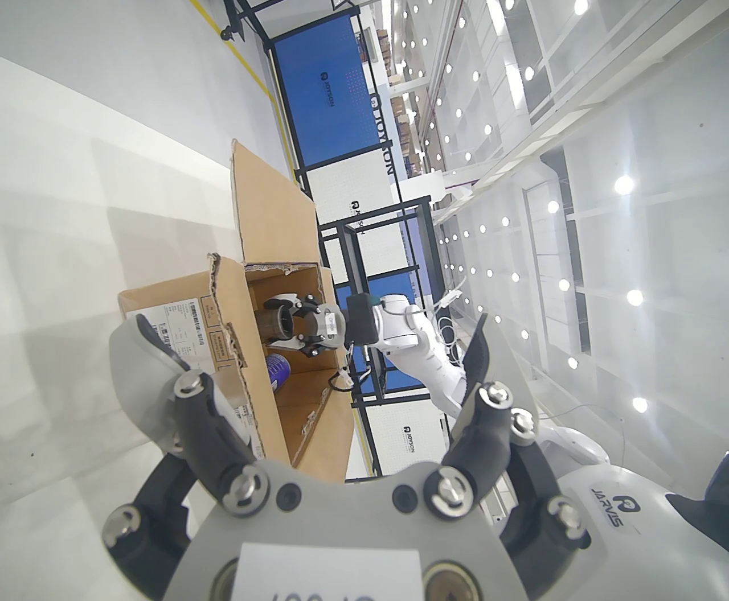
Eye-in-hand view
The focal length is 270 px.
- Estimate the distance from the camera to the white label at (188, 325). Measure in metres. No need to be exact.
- 0.3 meters
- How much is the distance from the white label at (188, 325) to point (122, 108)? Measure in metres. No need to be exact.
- 1.5 meters
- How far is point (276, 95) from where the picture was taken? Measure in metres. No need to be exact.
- 3.1 meters
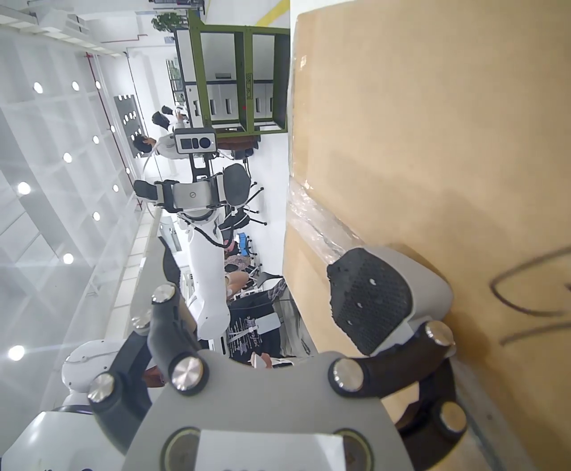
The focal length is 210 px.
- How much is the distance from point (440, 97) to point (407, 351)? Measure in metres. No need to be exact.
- 0.1 meters
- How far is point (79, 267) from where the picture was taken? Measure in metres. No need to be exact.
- 4.2 meters
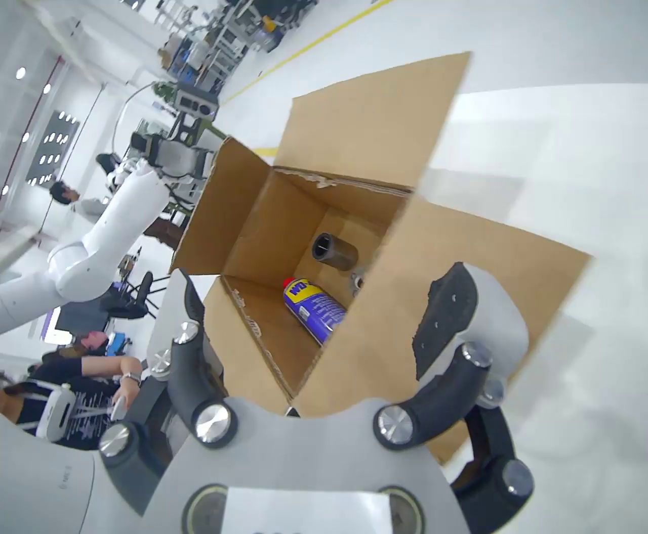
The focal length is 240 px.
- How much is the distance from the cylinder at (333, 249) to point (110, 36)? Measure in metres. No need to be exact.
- 6.3 meters
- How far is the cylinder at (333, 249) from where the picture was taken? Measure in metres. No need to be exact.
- 0.4 meters
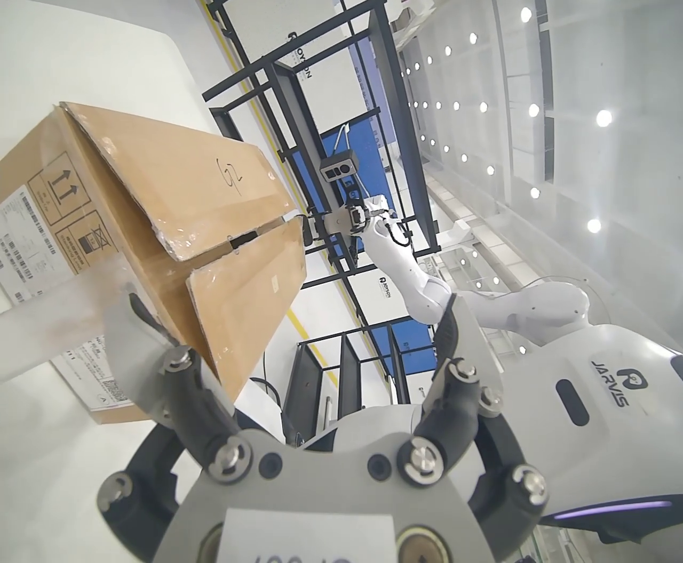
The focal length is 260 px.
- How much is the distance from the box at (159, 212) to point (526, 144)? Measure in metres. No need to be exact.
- 5.7 meters
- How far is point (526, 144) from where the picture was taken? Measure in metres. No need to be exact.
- 4.1 meters
